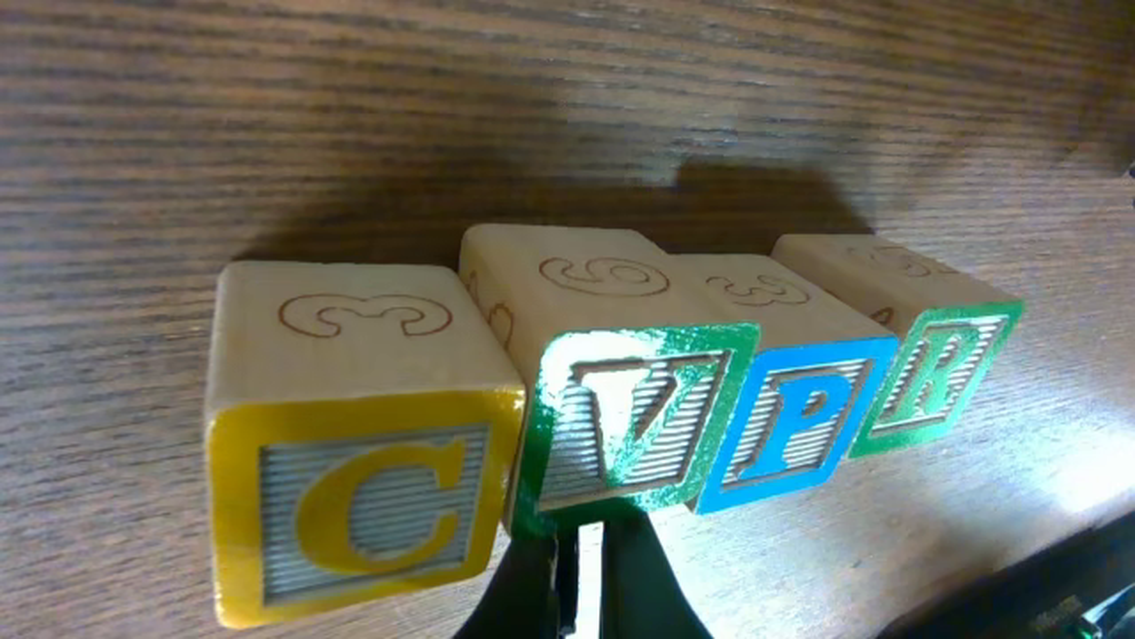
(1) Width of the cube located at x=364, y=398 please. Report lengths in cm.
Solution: about 2.9 centimetres
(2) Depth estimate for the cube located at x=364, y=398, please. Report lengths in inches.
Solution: about 2.1 inches
